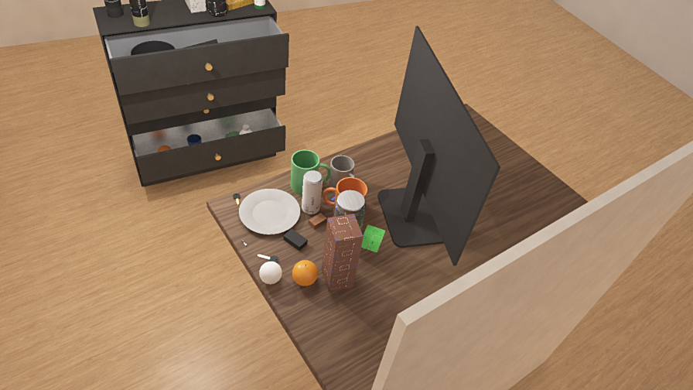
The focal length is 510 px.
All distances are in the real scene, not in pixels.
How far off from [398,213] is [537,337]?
0.544 metres

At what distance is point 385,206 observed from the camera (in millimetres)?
1513

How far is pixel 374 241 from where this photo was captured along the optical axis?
143.1 cm

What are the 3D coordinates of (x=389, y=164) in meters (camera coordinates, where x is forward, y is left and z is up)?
(1.655, -0.140, 0.100)

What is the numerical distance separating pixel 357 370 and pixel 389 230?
42.8 centimetres

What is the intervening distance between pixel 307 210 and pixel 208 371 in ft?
2.911

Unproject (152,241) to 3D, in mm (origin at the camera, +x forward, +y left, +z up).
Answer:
(2310, 881, -209)

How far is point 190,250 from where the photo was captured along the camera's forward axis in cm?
229.7

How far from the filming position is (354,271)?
1268mm

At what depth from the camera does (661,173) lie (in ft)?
3.179

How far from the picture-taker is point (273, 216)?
144.9 cm

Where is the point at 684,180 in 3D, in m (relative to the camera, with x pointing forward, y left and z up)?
(1.168, -0.778, 0.033)

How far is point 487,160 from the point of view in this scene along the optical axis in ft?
3.378

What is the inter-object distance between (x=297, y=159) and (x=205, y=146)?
95.5 cm

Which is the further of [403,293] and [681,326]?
[681,326]

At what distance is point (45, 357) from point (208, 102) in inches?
46.06

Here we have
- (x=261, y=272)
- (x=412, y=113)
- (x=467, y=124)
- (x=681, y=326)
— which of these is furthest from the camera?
(x=681, y=326)

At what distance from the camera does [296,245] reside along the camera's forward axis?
54.06 inches

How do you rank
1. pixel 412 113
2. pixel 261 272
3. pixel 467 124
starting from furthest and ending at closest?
pixel 412 113, pixel 261 272, pixel 467 124

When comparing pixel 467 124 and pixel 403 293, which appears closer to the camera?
pixel 467 124

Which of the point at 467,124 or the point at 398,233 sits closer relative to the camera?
the point at 467,124

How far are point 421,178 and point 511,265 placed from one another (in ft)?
1.934

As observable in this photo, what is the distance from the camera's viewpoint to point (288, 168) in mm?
2722
